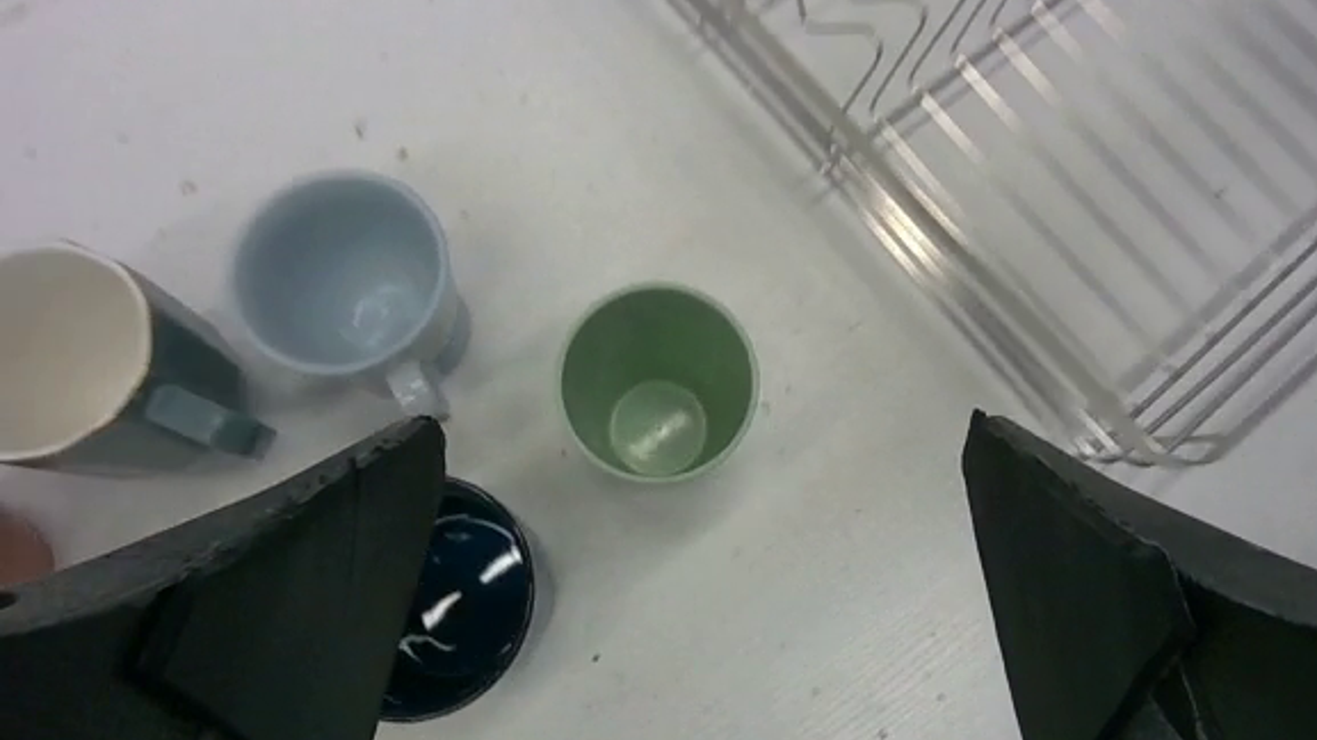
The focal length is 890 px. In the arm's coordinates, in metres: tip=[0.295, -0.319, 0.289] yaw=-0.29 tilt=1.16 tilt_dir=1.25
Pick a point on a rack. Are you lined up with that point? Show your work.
Rack: pixel (1108, 103)
Where the gripper would land if it went straight down: (683, 572)
Error right in the picture ≈ 0.237 m
Error up in the picture ≈ 0.258 m
Picture right, in the arm's axes = (cos(yaw), sin(yaw)) = (cos(-0.29), sin(-0.29)) = (0.958, -0.286)
Picture up, in the arm's axes = (-sin(yaw), cos(yaw)) = (0.286, 0.958)
Move = error right · picture right + error up · picture up = 0.237 · (0.958, -0.286) + 0.258 · (0.286, 0.958) = (0.301, 0.179) m
Goal = tip + move = (0.295, -0.319) + (0.301, 0.179) = (0.596, -0.140) m
Length of the move = √(0.301² + 0.179²) = 0.350 m
Lined up (within 0.02 m)? 0.350 ≥ 0.02, so no
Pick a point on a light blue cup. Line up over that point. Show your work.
Light blue cup: pixel (343, 270)
Where the gripper would land if it went straight down: (683, 572)
Error right in the picture ≈ -0.150 m
Error up in the picture ≈ 0.122 m
Picture right, in the arm's axes = (cos(yaw), sin(yaw)) = (cos(-0.29), sin(-0.29)) = (0.958, -0.286)
Picture up, in the arm's axes = (-sin(yaw), cos(yaw)) = (0.286, 0.958)
Move = error right · picture right + error up · picture up = -0.150 · (0.958, -0.286) + 0.122 · (0.286, 0.958) = (-0.109, 0.160) m
Goal = tip + move = (0.295, -0.319) + (-0.109, 0.160) = (0.186, -0.159) m
Length of the move = √((-0.109)² + 0.160²) = 0.194 m
Lined up to begin with (within 0.02 m)? 0.194 ≥ 0.02, so no
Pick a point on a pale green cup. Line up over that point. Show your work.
Pale green cup: pixel (656, 377)
Where the gripper would land if it went straight down: (683, 572)
Error right in the picture ≈ -0.016 m
Error up in the picture ≈ 0.091 m
Picture right, in the arm's axes = (cos(yaw), sin(yaw)) = (cos(-0.29), sin(-0.29)) = (0.958, -0.286)
Picture up, in the arm's axes = (-sin(yaw), cos(yaw)) = (0.286, 0.958)
Move = error right · picture right + error up · picture up = -0.016 · (0.958, -0.286) + 0.091 · (0.286, 0.958) = (0.011, 0.092) m
Goal = tip + move = (0.295, -0.319) + (0.011, 0.092) = (0.306, -0.227) m
Length of the move = √(0.011² + 0.092²) = 0.093 m
Lined up to begin with (within 0.02 m)? 0.093 ≥ 0.02, so no
